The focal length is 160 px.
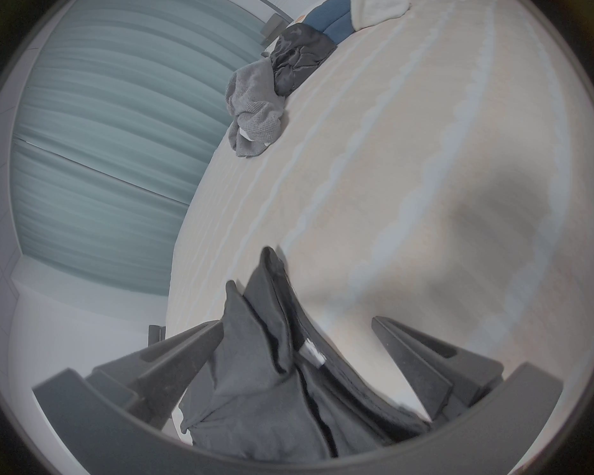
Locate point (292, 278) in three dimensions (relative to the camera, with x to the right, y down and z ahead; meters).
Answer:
(-0.004, 0.036, 0.143)

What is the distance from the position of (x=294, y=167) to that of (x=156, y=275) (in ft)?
7.91

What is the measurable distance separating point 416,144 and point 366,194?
0.173 feet

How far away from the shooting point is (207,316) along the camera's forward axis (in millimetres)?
267

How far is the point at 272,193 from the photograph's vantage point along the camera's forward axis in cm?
20.8

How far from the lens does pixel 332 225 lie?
0.13m

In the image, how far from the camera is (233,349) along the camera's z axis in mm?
161

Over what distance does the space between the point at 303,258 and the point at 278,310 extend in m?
0.05

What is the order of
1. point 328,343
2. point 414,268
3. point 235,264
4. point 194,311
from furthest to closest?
point 194,311 → point 235,264 → point 328,343 → point 414,268

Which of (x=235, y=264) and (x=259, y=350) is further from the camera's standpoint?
(x=235, y=264)

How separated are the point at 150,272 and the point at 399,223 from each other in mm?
2475

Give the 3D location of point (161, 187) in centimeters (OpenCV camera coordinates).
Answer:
(-119.7, -44.9, 116.7)

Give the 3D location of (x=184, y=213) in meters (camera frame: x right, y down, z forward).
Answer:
(-1.094, -0.241, 1.407)

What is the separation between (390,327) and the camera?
7.1 cm

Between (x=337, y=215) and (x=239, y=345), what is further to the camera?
(x=239, y=345)

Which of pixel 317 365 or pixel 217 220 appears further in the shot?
pixel 217 220

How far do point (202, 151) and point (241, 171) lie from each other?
47.51 inches

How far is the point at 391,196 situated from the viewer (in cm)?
9.9

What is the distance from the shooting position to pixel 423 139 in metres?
0.09

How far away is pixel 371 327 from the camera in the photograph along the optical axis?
86 millimetres

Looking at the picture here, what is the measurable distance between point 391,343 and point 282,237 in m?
0.13

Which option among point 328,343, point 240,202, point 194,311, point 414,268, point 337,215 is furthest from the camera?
point 194,311

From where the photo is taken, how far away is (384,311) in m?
0.08
